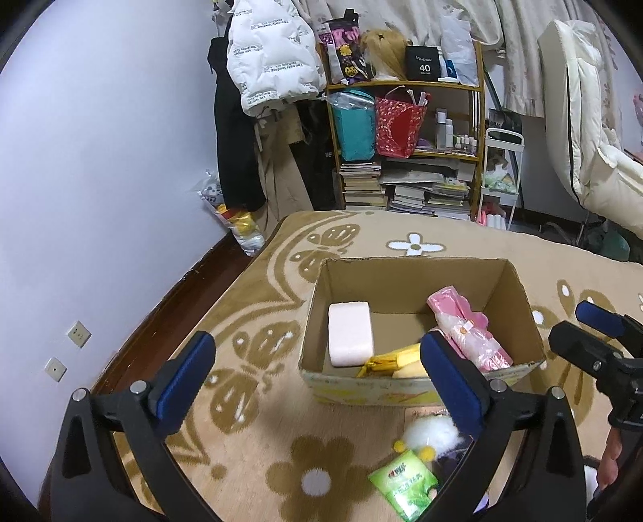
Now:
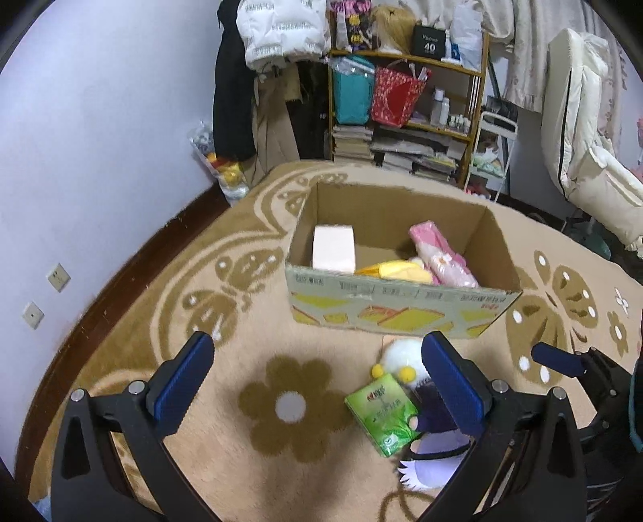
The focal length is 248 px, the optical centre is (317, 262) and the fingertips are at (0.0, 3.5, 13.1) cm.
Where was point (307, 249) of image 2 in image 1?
[323, 333]
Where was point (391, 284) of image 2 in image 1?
[408, 381]
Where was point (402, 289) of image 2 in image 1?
[420, 383]
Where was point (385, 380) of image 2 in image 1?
[406, 457]
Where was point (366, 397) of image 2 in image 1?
[387, 475]
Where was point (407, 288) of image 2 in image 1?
[425, 382]
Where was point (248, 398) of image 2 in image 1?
[275, 476]
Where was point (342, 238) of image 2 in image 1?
[357, 317]
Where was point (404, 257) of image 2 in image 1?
[424, 322]
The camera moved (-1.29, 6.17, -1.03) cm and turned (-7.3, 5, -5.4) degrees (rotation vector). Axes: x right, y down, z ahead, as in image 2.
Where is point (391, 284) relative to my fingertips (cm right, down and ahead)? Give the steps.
In image 1: (408, 381)
Lens distortion: too large to triangulate
Depth by eye: about 20.5 cm
Right of the camera: about 6.3 cm
Down from the camera: about 1.9 cm
Offset = (right, down, depth) - fingertips = (6.3, 1.9, 20.5) - (0.0, 3.5, 13.1) = (6.3, -1.6, 7.4) cm
Would the fingertips close on that exact spot? no
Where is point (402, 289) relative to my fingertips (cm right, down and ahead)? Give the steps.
In image 1: (420, 383)
Lens distortion: too large to triangulate
Depth by eye: about 20.8 cm
Right of the camera: about 7.5 cm
Down from the camera: about 2.4 cm
Offset = (right, down, depth) - fingertips = (7.5, 2.4, 20.8) - (0.0, 3.5, 13.1) = (7.5, -1.1, 7.7) cm
Would the fingertips close on that exact spot? no
